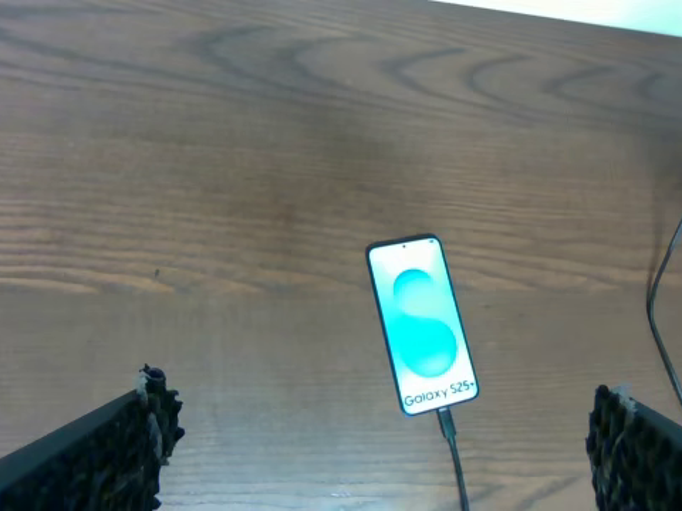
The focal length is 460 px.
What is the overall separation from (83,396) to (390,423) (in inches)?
9.84

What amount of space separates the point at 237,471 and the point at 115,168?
28.6cm

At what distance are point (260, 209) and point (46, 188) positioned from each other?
0.596 feet

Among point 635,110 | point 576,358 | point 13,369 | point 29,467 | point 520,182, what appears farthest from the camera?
point 635,110

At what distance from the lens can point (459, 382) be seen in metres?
0.412

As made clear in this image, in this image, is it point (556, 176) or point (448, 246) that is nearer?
point (448, 246)

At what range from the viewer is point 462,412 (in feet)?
1.360

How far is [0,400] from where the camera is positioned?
1.234 ft

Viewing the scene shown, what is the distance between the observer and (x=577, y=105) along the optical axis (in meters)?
0.526

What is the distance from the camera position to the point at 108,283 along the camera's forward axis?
40.9cm

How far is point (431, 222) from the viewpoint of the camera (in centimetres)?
46.1

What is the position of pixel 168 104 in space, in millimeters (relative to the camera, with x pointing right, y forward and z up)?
(-164, 459, 145)

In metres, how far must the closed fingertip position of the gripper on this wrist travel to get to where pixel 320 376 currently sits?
0.323

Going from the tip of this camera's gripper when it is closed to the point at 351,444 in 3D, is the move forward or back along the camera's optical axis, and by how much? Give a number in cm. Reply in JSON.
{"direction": "forward", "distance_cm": 30.2}

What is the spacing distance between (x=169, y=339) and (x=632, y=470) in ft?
1.241

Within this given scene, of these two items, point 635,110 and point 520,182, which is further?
point 635,110

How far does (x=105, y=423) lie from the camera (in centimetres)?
8.5

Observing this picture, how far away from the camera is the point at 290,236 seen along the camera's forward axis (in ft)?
1.440

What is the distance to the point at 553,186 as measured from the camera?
1.611 ft

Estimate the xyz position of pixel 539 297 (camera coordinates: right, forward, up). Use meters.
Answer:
(0.202, 0.454, -0.043)

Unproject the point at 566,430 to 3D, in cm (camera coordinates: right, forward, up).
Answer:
(21.5, 42.1, -16.8)

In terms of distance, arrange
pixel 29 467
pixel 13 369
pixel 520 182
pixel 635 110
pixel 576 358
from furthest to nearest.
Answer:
pixel 635 110
pixel 520 182
pixel 576 358
pixel 13 369
pixel 29 467

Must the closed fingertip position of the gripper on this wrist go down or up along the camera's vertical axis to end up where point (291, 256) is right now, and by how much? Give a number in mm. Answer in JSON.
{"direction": "up", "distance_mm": 33}

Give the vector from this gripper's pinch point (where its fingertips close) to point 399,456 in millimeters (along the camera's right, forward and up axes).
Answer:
(43, 304, -142)

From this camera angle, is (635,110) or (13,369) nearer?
(13,369)

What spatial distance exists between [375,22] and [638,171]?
353 mm

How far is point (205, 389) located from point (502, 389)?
0.875 feet
